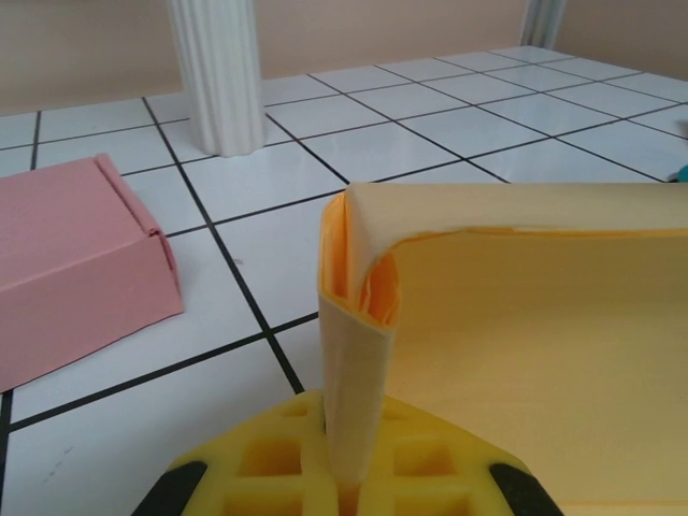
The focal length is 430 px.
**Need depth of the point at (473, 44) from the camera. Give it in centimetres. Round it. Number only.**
68

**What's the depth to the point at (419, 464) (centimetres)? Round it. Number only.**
7

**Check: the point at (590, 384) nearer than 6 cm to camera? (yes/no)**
no

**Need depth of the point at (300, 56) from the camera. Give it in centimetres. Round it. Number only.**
56

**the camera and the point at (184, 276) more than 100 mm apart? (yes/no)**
yes

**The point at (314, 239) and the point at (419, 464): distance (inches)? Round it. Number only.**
7

